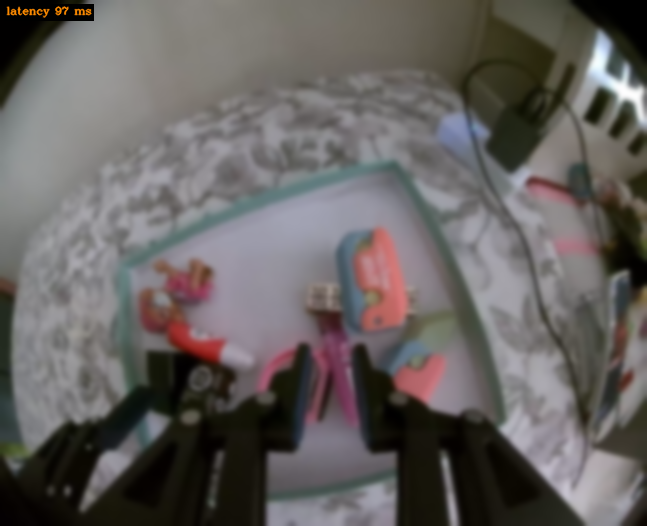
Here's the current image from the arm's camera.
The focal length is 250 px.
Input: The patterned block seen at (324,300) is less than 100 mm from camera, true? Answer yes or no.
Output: No
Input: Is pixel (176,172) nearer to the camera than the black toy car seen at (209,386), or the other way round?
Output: The black toy car seen at (209,386)
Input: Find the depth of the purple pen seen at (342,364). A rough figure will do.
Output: 153 mm
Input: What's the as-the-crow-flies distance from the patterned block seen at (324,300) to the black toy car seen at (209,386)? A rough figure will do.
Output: 103 mm
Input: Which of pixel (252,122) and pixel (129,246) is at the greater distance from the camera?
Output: Pixel (252,122)
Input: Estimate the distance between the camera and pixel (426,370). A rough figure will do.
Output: 149 mm
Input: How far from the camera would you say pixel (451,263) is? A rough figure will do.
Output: 167 mm
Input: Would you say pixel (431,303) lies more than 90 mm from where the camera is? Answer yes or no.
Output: Yes
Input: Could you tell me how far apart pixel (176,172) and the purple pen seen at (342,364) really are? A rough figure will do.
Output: 310 mm
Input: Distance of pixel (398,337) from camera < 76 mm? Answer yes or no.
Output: No
